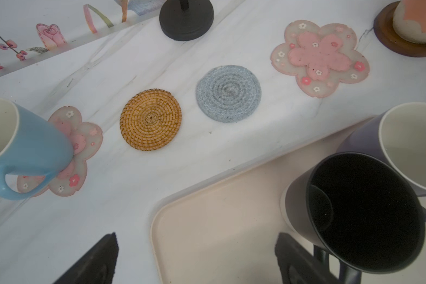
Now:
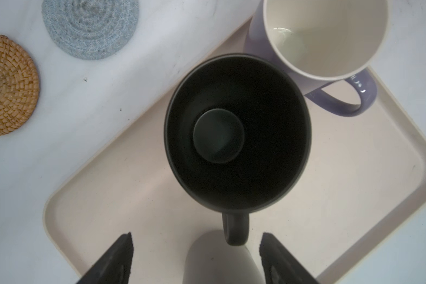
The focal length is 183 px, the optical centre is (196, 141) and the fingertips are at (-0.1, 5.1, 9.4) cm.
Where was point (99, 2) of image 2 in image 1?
[235, 89]
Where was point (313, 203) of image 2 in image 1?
out of view
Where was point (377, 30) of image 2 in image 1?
out of view
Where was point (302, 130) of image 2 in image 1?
[415, 224]
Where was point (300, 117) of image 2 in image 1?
[410, 213]
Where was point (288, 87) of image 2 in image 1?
[403, 189]
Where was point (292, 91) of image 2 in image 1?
[407, 193]
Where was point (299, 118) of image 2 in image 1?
[410, 214]
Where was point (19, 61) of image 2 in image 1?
[173, 109]
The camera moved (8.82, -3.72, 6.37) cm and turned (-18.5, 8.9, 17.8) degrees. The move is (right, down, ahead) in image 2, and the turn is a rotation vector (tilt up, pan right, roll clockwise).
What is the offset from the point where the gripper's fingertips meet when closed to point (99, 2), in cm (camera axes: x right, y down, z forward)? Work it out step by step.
Match in image 1: (235, 89)
Lens distortion: small
Without the rotation = (235, 89) rotated by (18.5, -8.9, -17.8) degrees = (180, 11)
Shift in x = 180 - 99 = 81 px
Pixels from centre = 180 - 196 = -16 px
Depth = (focal length · move right - pixels from centre · move ahead) / shift = (183 · 8.82 - (-16) · 6.37) / 81 = (1614.06 - (-101.92)) / 81 = 1715.98 / 81 = 21.2 cm
Right of the camera ≈ -11.4 cm
Down from the camera ≈ -15.1 cm
Offset = (right, down, depth) - fingertips = (-11.4, -15.1, 21.2) - (-0.1, 5.1, 9.4) = (-11.3, -20.2, 11.8) cm
Between the fingers? no
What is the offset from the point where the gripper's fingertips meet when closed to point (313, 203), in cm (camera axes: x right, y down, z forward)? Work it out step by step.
Match in image 1: out of view, so can't triangulate
Estimated depth ≈ 20.9 cm
Right of the camera ≈ 13.4 cm
Down from the camera ≈ 6.7 cm
Offset = (right, down, depth) - fingertips = (13.4, 6.7, 20.9) - (-0.1, 5.1, 9.4) = (13.5, 1.6, 11.5) cm
Between the fingers? no
